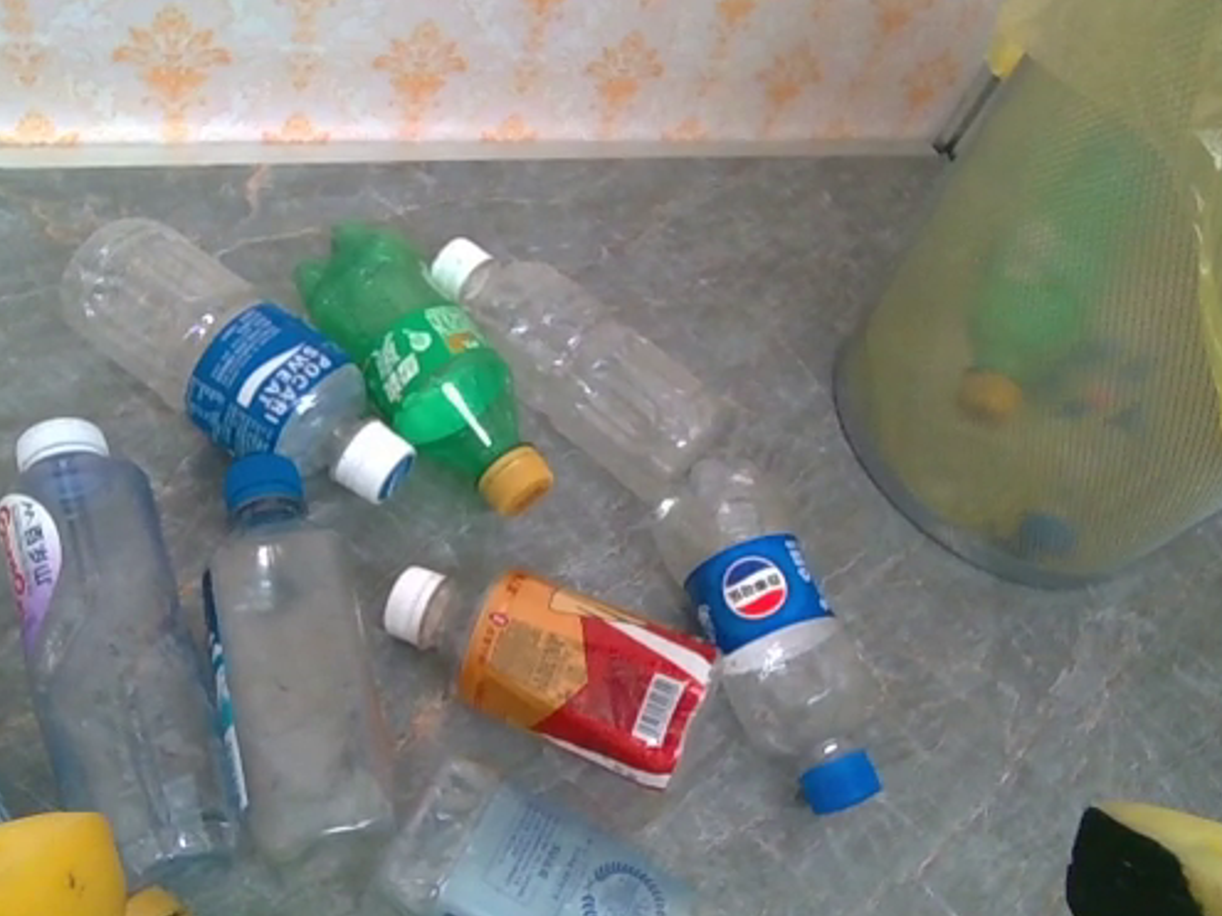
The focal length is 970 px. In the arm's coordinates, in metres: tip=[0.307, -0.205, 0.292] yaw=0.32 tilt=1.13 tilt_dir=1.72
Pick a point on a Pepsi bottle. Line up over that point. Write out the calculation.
Pepsi bottle: pixel (798, 682)
Where the gripper would land: below the image
Error right in the image ~ 0.164 m
Error up in the image ~ 0.151 m
Image right, in the arm's axes = (cos(yaw), sin(yaw)) = (cos(0.32), sin(0.32)) = (0.949, 0.315)
Image up, in the arm's axes = (-sin(yaw), cos(yaw)) = (-0.315, 0.949)
Move = error right * image right + error up * image up = 0.164 * (0.949, 0.315) + 0.151 * (-0.315, 0.949) = (0.108, 0.195) m
Goal = tip + move = (0.307, -0.205) + (0.108, 0.195) = (0.415, -0.010) m
Distance to move = sqrt(0.108**2 + 0.195**2) = 0.223 m
Lined up before the move (within 0.02 m)? 0.223 >= 0.02, so no
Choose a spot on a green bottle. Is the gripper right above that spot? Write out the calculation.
Green bottle: pixel (435, 378)
Where the gripper would land: below the image
Error right in the image ~ 0.004 m
Error up in the image ~ 0.269 m
Image right, in the arm's axes = (cos(yaw), sin(yaw)) = (cos(0.32), sin(0.32)) = (0.949, 0.315)
Image up, in the arm's axes = (-sin(yaw), cos(yaw)) = (-0.315, 0.949)
Move = error right * image right + error up * image up = 0.004 * (0.949, 0.315) + 0.269 * (-0.315, 0.949) = (-0.081, 0.257) m
Goal = tip + move = (0.307, -0.205) + (-0.081, 0.257) = (0.226, 0.052) m
Distance to move = sqrt((-0.081)**2 + 0.257**2) = 0.269 m
Lined up (within 0.02 m)? 0.269 >= 0.02, so no
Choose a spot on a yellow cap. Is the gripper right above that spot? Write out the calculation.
Yellow cap: pixel (519, 477)
Where the gripper would land: below the image
Error right in the image ~ 0.046 m
Error up in the image ~ 0.233 m
Image right, in the arm's axes = (cos(yaw), sin(yaw)) = (cos(0.32), sin(0.32)) = (0.949, 0.315)
Image up, in the arm's axes = (-sin(yaw), cos(yaw)) = (-0.315, 0.949)
Move = error right * image right + error up * image up = 0.046 * (0.949, 0.315) + 0.233 * (-0.315, 0.949) = (-0.030, 0.236) m
Goal = tip + move = (0.307, -0.205) + (-0.030, 0.236) = (0.277, 0.031) m
Distance to move = sqrt((-0.030)**2 + 0.236**2) = 0.238 m
Lined up (within 0.02 m)? 0.238 >= 0.02, so no
